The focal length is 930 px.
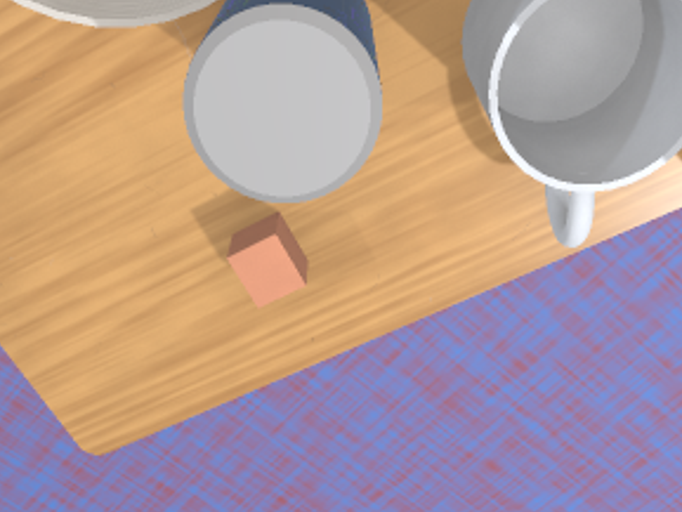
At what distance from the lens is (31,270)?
46.9 centimetres

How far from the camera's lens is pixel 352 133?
31.4 centimetres

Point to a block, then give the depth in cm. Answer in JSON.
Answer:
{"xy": [267, 260], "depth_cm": 43.6}

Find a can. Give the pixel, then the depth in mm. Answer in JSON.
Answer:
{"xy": [286, 83], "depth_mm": 308}

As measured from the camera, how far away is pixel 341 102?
0.310 metres

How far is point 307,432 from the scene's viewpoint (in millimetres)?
512

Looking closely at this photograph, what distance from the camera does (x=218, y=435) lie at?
1.680ft

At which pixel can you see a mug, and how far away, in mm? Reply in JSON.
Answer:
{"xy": [586, 69], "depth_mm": 426}
